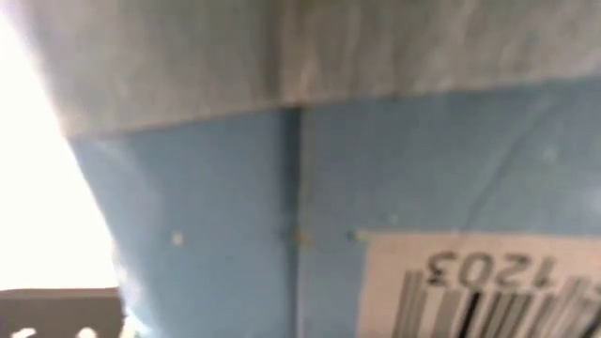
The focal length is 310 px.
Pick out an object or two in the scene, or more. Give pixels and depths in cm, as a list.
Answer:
- box (300, 216): 5.0 cm

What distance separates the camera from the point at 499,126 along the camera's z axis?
4.2 cm

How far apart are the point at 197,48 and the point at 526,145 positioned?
0.048 meters

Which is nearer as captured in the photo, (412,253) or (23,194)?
(412,253)

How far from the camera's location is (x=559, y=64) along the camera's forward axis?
39 mm

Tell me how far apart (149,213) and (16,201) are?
358 mm

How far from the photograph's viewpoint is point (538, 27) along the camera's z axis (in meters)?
0.038

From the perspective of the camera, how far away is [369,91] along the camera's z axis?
4.3 centimetres

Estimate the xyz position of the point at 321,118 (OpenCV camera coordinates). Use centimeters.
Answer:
(0.4, -0.8, 4.4)

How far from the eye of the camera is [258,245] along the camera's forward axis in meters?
0.053

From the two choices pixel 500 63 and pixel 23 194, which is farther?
pixel 23 194

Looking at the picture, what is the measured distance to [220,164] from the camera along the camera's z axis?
4.8cm

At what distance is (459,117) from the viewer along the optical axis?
43 mm

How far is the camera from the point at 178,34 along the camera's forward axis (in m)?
0.041

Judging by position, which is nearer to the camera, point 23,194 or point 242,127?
point 242,127

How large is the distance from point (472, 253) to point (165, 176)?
0.173ft

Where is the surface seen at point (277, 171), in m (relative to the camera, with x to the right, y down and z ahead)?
(-0.003, 0.000, 0.047)

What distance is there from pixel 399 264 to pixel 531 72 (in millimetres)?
35
